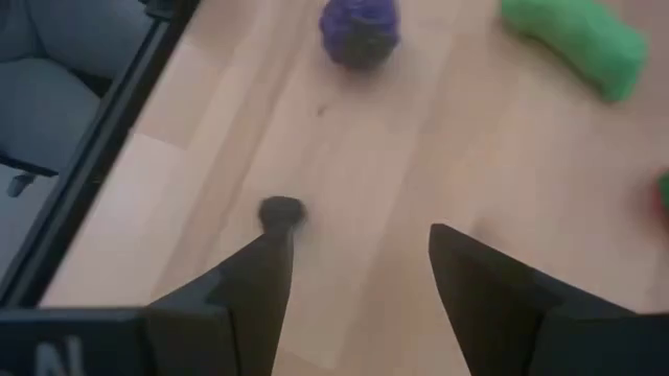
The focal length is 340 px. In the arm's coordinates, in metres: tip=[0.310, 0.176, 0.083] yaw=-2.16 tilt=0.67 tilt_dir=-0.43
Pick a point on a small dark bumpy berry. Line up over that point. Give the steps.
Small dark bumpy berry: pixel (359, 21)
Where the gripper would land: (371, 264)
Error right in the picture ≈ -0.002 m
Error up in the picture ≈ 0.124 m
Picture right, in the arm's axes = (cos(yaw), sin(yaw)) = (cos(-2.16), sin(-2.16)) = (-0.556, -0.831)
Picture up, in the arm's axes = (-sin(yaw), cos(yaw)) = (0.831, -0.556)
Move = error right × picture right + error up × picture up = -0.002 × (-0.556, -0.831) + 0.124 × (0.831, -0.556) = (0.104, -0.067) m
New position = tip + move = (0.310, 0.176) + (0.104, -0.067) = (0.414, 0.109) m
Length of the move = √(0.104² + (-0.067)²) = 0.124 m
Lined up already (within 0.02 m)? 0.124 ≥ 0.02, so no
